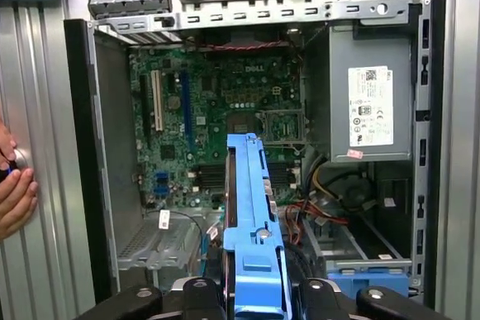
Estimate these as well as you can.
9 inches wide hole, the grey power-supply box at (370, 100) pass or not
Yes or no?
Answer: yes
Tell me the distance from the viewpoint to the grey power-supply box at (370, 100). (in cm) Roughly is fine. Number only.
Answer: 32
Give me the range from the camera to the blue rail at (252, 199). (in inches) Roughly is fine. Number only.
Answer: 7
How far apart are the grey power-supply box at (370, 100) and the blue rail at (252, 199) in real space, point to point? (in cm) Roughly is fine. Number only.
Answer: 21
